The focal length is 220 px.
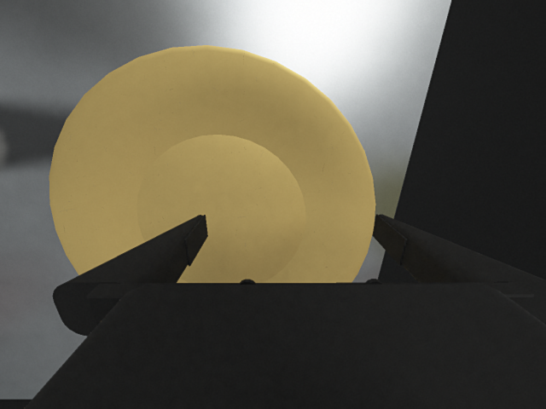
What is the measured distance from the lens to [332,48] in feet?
0.553

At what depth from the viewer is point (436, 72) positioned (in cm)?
99.6

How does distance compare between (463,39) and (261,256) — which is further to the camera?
(463,39)

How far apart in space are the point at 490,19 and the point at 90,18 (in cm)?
147.6

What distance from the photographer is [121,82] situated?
152mm

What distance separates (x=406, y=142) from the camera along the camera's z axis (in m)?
0.193

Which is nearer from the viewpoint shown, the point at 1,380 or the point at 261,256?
the point at 261,256

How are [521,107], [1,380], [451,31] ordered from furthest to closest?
[521,107] → [451,31] → [1,380]

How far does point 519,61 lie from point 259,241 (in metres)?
1.536

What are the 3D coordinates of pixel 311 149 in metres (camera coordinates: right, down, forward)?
(0.032, -0.045, 0.180)

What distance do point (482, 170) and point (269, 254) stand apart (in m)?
1.458

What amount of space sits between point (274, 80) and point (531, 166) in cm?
168.7

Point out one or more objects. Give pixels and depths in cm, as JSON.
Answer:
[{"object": "plate", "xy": [217, 164], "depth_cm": 18.8}]

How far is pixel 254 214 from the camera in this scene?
20.4 cm

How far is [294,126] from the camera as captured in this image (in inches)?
6.81

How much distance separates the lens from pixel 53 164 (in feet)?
0.543

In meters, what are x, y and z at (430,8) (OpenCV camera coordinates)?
(0.117, -0.145, 0.163)

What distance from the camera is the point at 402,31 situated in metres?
0.167
